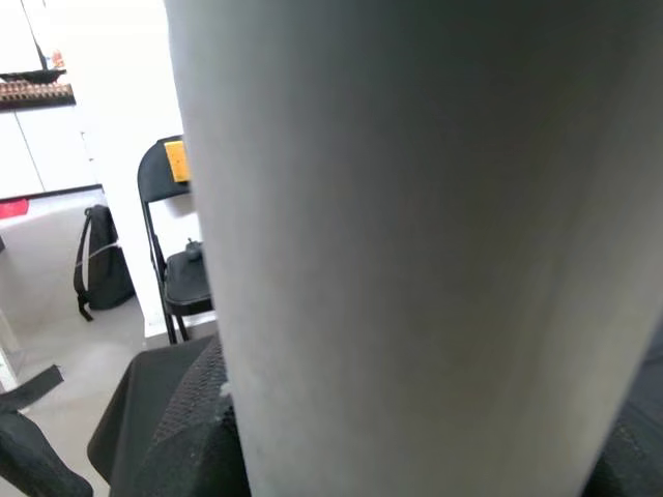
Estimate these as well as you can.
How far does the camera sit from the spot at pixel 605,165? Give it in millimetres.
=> The depth is 42 mm.
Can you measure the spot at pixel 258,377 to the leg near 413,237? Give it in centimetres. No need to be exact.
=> approx 3 cm
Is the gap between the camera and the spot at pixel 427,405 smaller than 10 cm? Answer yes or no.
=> Yes.
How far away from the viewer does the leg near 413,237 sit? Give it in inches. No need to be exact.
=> It's roughly 2 in from the lens.
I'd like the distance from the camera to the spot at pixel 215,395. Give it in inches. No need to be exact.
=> The depth is 3 in.
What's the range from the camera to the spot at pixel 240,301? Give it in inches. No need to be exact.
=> Somewhere near 2 in.
